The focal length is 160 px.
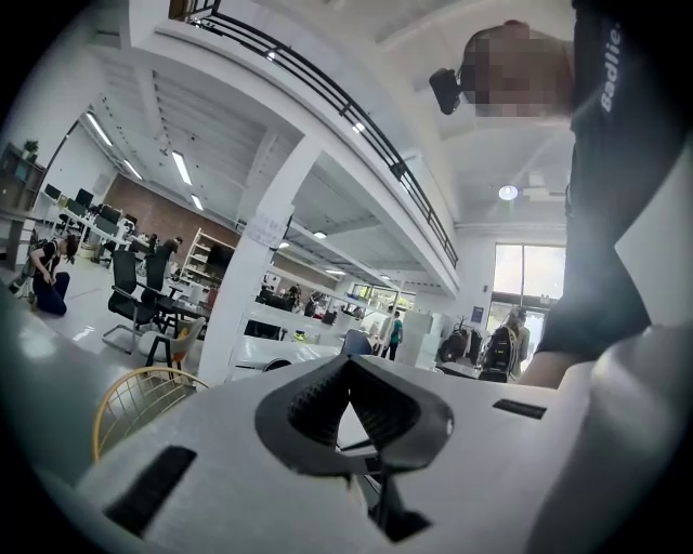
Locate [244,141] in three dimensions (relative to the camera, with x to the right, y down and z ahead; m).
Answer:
(-1.372, -1.798, 1.597)

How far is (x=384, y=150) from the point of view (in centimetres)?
210.7

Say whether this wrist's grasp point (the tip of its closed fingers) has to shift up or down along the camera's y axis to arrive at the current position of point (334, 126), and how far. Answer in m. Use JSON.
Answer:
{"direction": "up", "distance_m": 1.504}

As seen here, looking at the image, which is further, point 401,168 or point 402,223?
point 401,168

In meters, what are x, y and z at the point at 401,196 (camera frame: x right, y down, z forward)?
(0.708, -1.033, 1.955)

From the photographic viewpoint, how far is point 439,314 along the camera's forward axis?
4.36 m

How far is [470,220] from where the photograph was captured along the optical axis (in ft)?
14.56

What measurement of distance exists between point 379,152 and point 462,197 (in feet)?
13.45

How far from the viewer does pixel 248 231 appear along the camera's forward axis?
1.02 metres

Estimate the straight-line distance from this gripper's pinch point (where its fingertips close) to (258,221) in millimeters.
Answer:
1226

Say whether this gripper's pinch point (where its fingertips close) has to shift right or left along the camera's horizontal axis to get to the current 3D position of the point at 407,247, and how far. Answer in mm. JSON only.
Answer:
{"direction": "right", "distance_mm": 1021}

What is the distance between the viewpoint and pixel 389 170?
175.1cm

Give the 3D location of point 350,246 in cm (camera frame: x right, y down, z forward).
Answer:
(8.9, -76.6, 423.4)

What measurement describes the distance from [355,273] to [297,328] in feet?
4.04

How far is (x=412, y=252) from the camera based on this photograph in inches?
109.63

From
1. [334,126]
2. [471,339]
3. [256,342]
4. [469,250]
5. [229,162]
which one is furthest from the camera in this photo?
[469,250]

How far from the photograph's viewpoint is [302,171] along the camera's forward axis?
4.014 ft

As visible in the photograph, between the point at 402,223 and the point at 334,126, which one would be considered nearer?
the point at 334,126

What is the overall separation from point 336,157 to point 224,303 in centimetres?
160.3

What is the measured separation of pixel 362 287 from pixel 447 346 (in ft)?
11.14

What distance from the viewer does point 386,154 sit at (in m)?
2.15

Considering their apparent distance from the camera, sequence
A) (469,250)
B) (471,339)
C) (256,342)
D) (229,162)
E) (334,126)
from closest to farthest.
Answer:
1. (334,126)
2. (256,342)
3. (229,162)
4. (471,339)
5. (469,250)

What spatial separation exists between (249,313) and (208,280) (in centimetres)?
529.0

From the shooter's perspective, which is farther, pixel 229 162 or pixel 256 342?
pixel 229 162

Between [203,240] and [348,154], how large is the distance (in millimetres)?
5714

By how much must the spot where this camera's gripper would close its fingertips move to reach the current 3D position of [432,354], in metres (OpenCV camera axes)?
(2.311, 2.096, 3.766)

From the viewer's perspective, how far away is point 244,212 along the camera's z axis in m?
3.98
